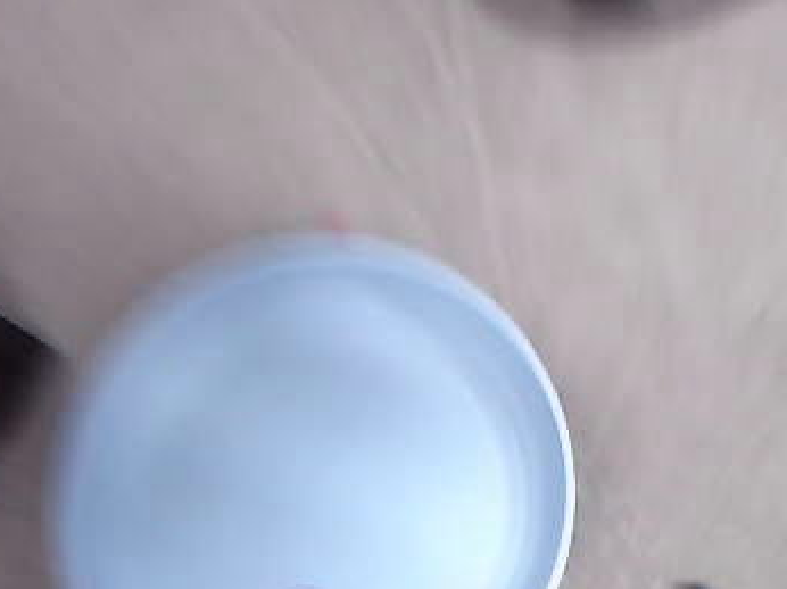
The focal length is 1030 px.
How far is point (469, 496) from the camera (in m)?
0.406
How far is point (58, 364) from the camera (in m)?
0.438
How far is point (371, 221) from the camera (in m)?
0.439
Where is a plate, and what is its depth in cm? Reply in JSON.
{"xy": [324, 417], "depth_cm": 41.8}
